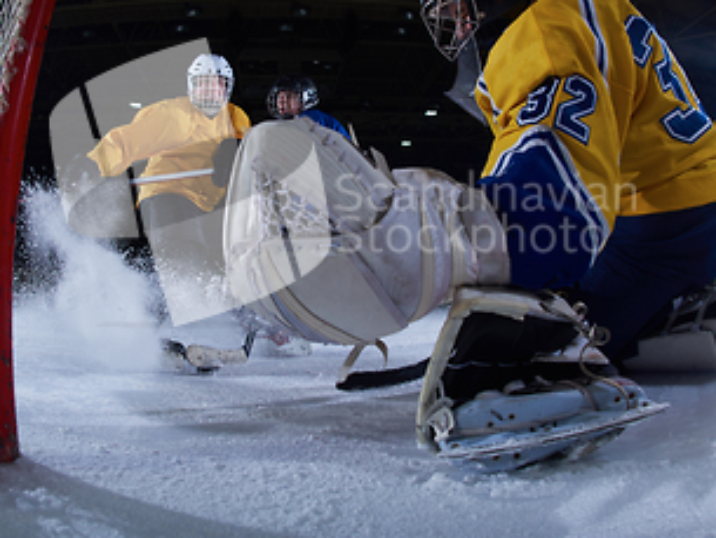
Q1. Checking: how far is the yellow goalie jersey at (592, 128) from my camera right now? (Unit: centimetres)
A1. 128.1

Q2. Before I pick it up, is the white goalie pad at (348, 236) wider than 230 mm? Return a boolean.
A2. True

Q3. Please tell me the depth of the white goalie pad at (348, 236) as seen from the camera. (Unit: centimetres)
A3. 121.9

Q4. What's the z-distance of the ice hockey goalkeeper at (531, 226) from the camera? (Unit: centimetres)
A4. 122.9

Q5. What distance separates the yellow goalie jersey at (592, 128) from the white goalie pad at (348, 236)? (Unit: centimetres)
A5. 48.3

